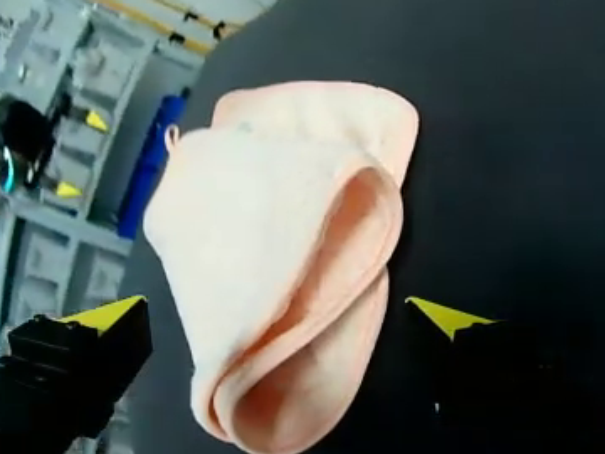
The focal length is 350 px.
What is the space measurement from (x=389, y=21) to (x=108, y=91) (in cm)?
182.2

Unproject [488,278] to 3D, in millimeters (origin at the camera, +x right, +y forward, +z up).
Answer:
(71, 121, -21)

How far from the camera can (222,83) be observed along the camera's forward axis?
541 mm

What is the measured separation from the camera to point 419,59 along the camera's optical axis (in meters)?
0.182

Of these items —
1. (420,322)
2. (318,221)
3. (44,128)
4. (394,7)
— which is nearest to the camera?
(420,322)

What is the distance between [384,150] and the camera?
17.9 centimetres

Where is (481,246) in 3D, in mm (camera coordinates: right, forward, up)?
(71, 127, -9)

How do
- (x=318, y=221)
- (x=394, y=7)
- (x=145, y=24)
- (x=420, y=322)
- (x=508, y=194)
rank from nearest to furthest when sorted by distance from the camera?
(x=420, y=322) → (x=508, y=194) → (x=318, y=221) → (x=394, y=7) → (x=145, y=24)

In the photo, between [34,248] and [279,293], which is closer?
[279,293]

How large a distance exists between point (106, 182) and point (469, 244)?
2327 millimetres

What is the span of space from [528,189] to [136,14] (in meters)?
1.937

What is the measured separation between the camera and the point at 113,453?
7.791ft

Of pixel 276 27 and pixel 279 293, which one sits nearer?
pixel 279 293

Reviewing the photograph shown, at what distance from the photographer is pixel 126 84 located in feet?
5.263

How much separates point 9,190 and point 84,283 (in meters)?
1.675

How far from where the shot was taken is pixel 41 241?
163.1cm

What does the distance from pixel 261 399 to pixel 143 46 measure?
2056 millimetres

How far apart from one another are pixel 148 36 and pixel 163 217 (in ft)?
5.829

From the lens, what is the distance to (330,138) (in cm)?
22.5

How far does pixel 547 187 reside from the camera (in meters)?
0.108

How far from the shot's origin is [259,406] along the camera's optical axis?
153mm

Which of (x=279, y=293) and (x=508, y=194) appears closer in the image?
(x=508, y=194)

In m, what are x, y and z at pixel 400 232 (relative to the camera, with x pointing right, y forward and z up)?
(0.047, 0.166, -0.003)
